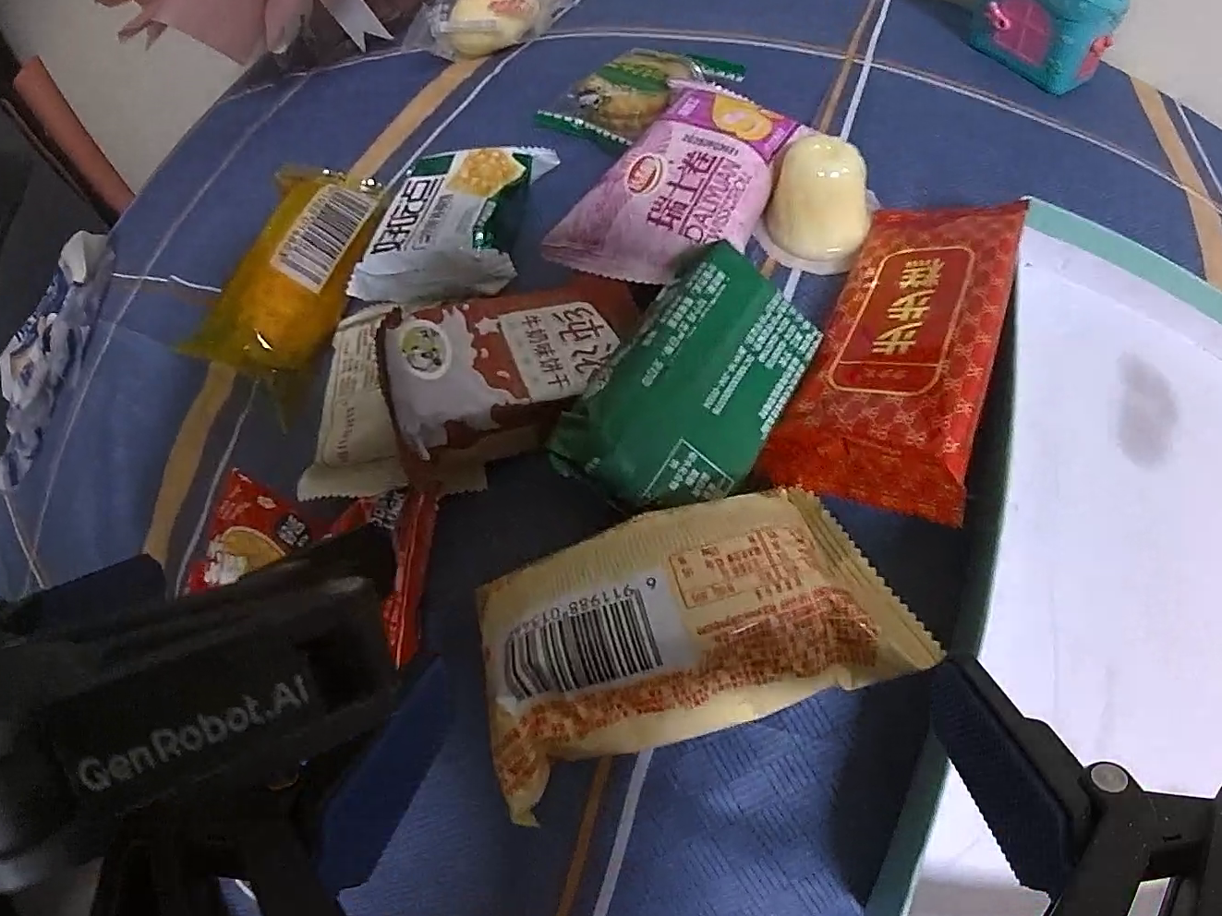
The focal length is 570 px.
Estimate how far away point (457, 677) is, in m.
0.14
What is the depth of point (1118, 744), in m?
0.12
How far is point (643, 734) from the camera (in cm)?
10.7
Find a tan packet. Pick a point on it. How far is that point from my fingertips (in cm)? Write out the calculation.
Where the fingertips would meet: at (693, 643), depth ≈ 12.9 cm
Tan packet: at (702, 619), depth ≈ 10.4 cm
Ahead = object depth − fingertip depth = 10.4 − 12.9 = -2.5 cm
Right of the fingertips ≈ 0.2 cm
Down from the fingertips ≈ -1.2 cm
Distance = √(ahead² + right² + down²) = √((-2.5)² + 0.2² + (-1.2)²) = 2.8 cm
